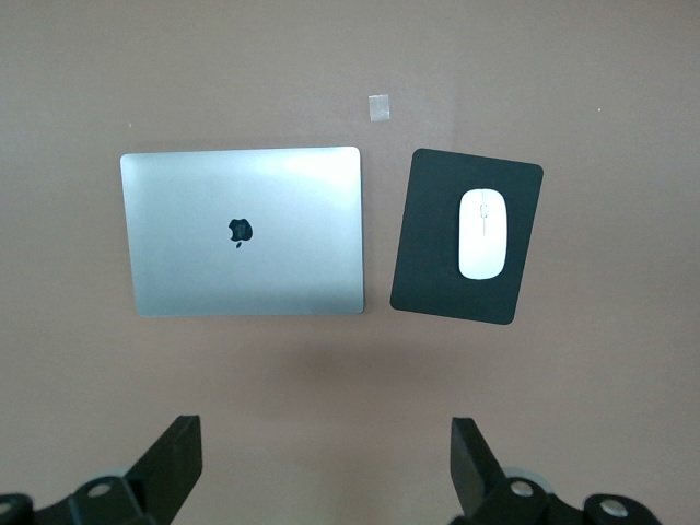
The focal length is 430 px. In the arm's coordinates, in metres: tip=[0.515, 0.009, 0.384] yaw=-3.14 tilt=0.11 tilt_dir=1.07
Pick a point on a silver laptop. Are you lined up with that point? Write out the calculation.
Silver laptop: at (244, 232)
Going straight down, the gripper lands at: (361, 260)
Offset right in the image ≈ -0.147 m
Offset up in the image ≈ 0.038 m
Image right, in the arm's axes = (cos(yaw), sin(yaw)) = (cos(-3.14), sin(-3.14)) = (-1.000, -0.002)
Image up, in the arm's axes = (-sin(yaw), cos(yaw)) = (0.002, -1.000)
Move = offset right * image right + offset up * image up = -0.147 * (-1.000, -0.002) + 0.038 * (0.002, -1.000) = (0.147, -0.038) m
New position = tip + move = (0.515, 0.009) + (0.147, -0.038) = (0.662, -0.029) m
Distance to move = sqrt(0.147^2 + (-0.038)^2) = 0.152 m
Lined up (within 0.02 m)? 0.152 >= 0.02, so no
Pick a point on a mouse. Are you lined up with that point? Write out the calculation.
Mouse: at (482, 205)
Going straight down, the gripper lands at: (361, 260)
Offset right in the image ≈ 0.148 m
Offset up in the image ≈ 0.068 m
Image right, in the arm's axes = (cos(yaw), sin(yaw)) = (cos(-3.14), sin(-3.14)) = (-1.000, -0.002)
Image up, in the arm's axes = (-sin(yaw), cos(yaw)) = (0.002, -1.000)
Move = offset right * image right + offset up * image up = 0.148 * (-1.000, -0.002) + 0.068 * (0.002, -1.000) = (-0.148, -0.068) m
New position = tip + move = (0.515, 0.009) + (-0.148, -0.068) = (0.367, -0.059) m
Distance to move = sqrt((-0.148)^2 + (-0.068)^2) = 0.163 m
Lined up (within 0.02 m)? 0.163 >= 0.02, so no
